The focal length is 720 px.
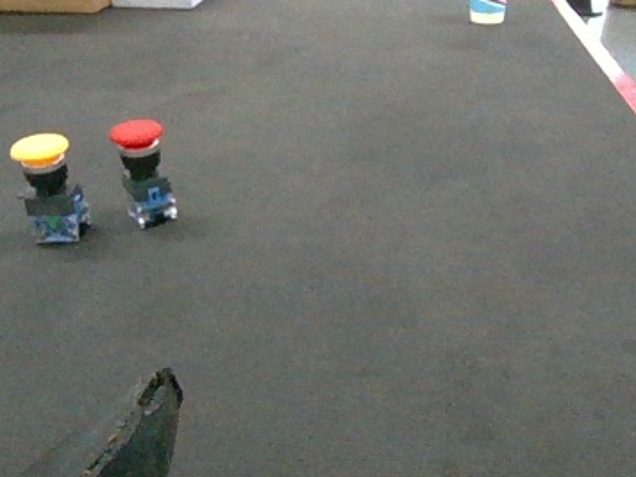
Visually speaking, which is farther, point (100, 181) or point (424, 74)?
point (424, 74)

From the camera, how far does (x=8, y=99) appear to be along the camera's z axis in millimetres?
868

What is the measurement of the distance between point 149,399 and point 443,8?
1.19 m

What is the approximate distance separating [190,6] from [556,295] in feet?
3.04

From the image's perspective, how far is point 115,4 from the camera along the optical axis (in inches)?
48.62

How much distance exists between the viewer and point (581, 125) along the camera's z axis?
757mm

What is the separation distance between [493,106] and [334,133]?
195mm

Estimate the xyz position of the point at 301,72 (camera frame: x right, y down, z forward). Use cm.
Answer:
(-2.0, -21.3, 93.0)

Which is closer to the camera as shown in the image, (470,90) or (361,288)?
(361,288)

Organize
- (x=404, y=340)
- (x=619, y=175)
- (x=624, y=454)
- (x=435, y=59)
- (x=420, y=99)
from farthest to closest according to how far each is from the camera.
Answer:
(x=435, y=59) > (x=420, y=99) > (x=619, y=175) > (x=404, y=340) > (x=624, y=454)

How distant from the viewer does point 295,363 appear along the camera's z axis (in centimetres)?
43.7

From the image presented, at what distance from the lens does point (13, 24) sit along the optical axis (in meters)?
1.16

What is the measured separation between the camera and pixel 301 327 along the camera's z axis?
0.47 m

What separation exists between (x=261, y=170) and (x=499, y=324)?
300 millimetres

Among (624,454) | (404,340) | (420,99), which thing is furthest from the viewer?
(420,99)

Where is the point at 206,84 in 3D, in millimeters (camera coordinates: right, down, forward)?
(-134, -188, 896)

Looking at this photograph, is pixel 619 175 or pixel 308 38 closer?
pixel 619 175

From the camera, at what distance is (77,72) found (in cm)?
94.8

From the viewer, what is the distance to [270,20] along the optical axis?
1.14m

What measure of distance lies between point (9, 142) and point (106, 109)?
11.3 cm

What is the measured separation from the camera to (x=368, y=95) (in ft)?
2.80

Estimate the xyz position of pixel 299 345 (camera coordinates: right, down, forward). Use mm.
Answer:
(-11, 67, 453)

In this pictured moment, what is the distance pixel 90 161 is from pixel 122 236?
0.512ft
